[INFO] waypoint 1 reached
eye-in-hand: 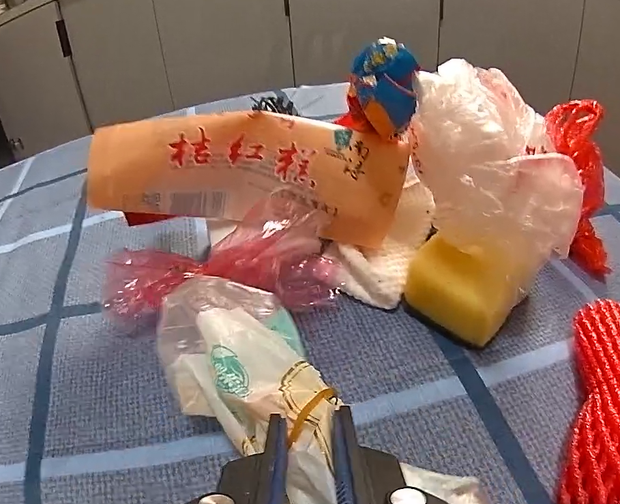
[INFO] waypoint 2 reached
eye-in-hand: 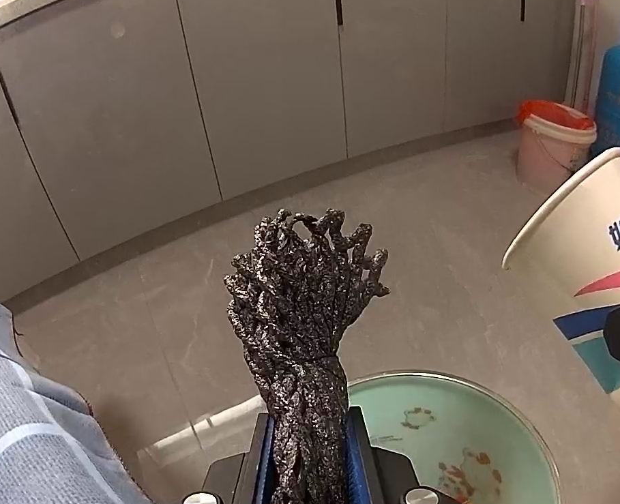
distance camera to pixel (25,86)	0.72m
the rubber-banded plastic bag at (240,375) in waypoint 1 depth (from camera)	0.13m
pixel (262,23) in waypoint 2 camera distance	0.93m
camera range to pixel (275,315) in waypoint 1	0.16m
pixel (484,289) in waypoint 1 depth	0.18m
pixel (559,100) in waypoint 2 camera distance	1.61m
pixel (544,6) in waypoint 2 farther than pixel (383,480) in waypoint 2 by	1.20m
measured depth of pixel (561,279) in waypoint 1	0.23m
